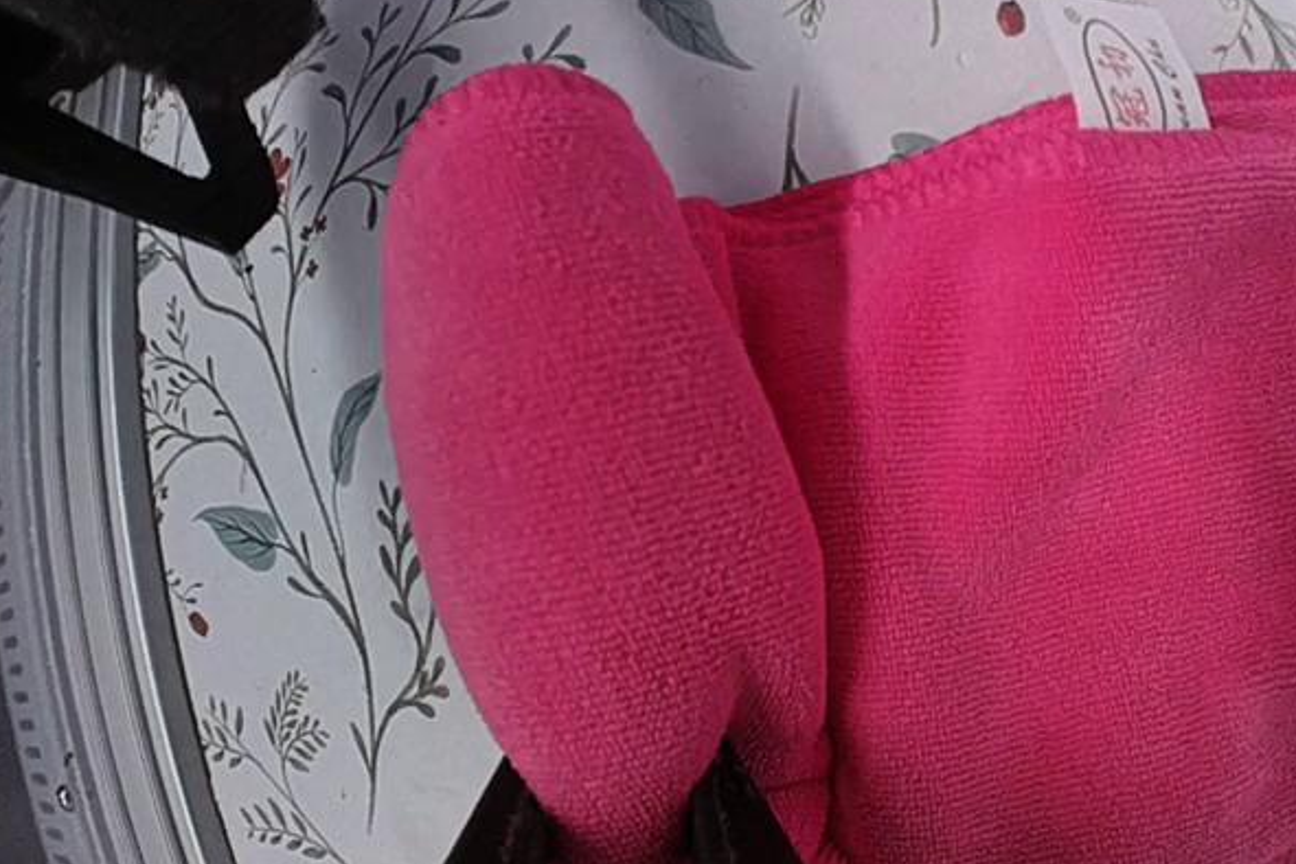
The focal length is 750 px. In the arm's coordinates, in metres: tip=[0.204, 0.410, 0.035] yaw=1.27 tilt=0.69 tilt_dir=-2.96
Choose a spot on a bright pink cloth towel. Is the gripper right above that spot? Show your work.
Bright pink cloth towel: at (897, 476)
Spot straight below the gripper: (621, 767)
Error right in the image: about 0.037 m
Error up in the image: about 0.040 m
Image right, in the arm's axes = (cos(yaw), sin(yaw)) = (cos(1.27), sin(1.27)) = (0.296, 0.955)
Image up, in the arm's axes = (-sin(yaw), cos(yaw)) = (-0.955, 0.296)
Move = error right * image right + error up * image up = 0.037 * (0.296, 0.955) + 0.040 * (-0.955, 0.296) = (-0.027, 0.047) m
Goal = tip + move = (0.204, 0.410) + (-0.027, 0.047) = (0.177, 0.457) m
Length of the move = sqrt((-0.027)^2 + 0.047^2) = 0.054 m
Lined up (within 0.02 m)? 0.054 >= 0.02, so no
